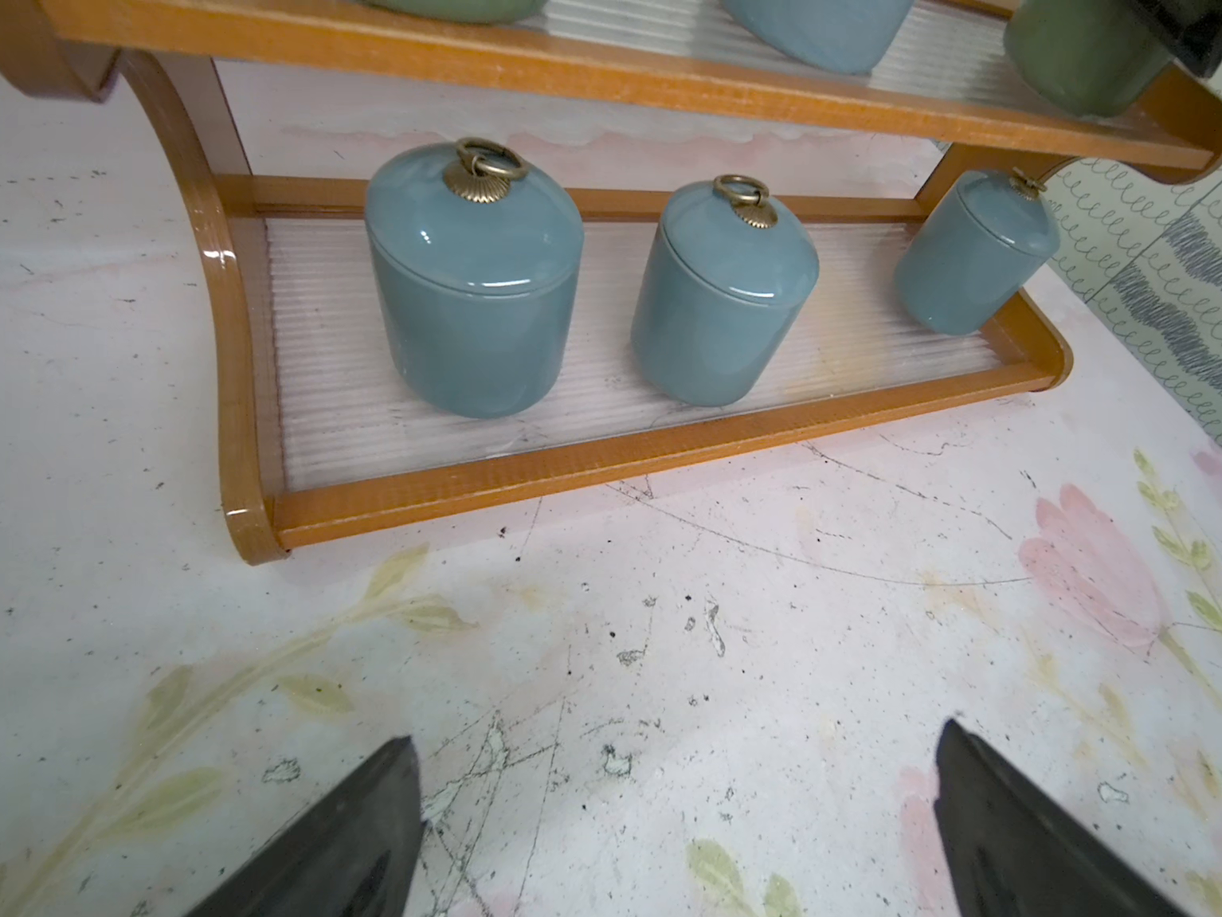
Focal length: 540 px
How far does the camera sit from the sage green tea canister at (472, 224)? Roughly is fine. Approx. 0.18 m.
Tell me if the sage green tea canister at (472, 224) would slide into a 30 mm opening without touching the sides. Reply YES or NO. NO.
